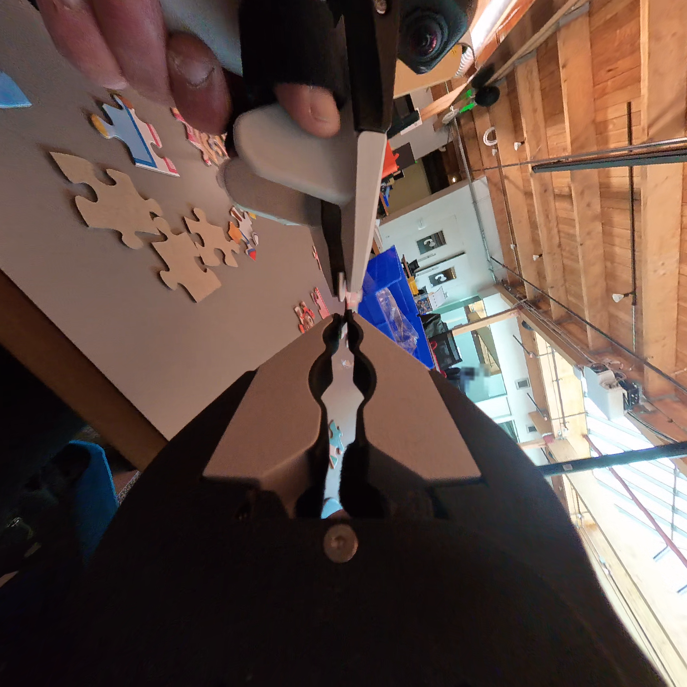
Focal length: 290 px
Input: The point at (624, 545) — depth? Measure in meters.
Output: 4.769 m
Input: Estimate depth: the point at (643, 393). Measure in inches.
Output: 146.5 in
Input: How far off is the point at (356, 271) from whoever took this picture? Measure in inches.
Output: 5.3 in
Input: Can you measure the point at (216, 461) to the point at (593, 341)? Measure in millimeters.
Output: 6346 mm
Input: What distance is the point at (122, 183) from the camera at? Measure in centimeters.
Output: 15.4 cm
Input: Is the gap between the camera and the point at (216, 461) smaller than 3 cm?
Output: No
